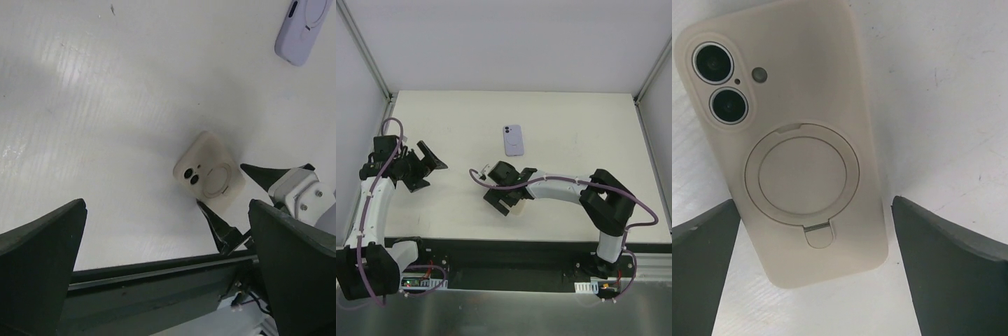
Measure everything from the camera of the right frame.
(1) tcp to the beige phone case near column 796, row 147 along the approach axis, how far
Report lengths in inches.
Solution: 0.2
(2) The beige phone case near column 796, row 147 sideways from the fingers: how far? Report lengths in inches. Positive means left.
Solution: 0.3
